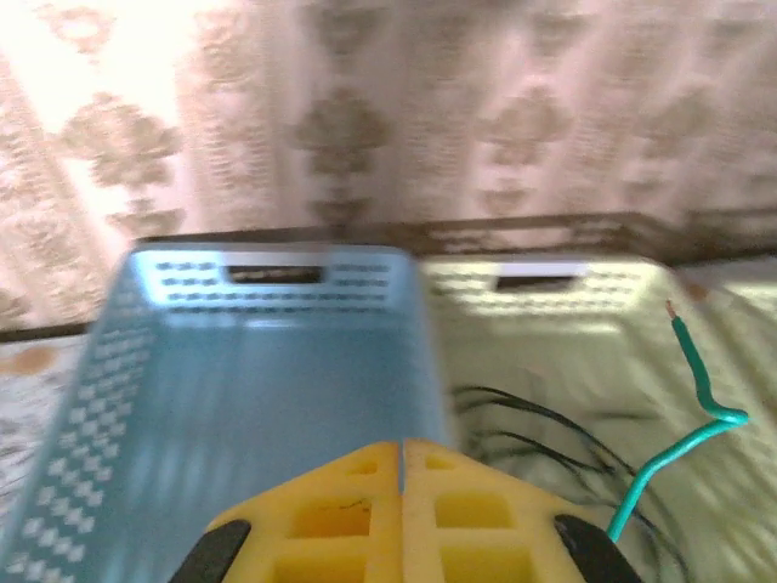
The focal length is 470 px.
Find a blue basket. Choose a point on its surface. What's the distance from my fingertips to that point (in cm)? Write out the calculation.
Where the fingertips would meet: pixel (401, 465), depth ≈ 9.4 cm
Blue basket: pixel (240, 364), depth ≈ 37.4 cm
Forward = object depth - fingertip depth = 37.4 - 9.4 = 28.0 cm
Right of the fingertips ≈ -12.2 cm
Down from the fingertips ≈ 2.3 cm
Distance = sqrt(forward^2 + right^2 + down^2) = sqrt(28.0^2 + (-12.2)^2 + 2.3^2) = 30.6 cm
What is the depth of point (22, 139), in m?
0.282
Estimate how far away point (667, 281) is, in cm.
37.7
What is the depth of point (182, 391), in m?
0.354
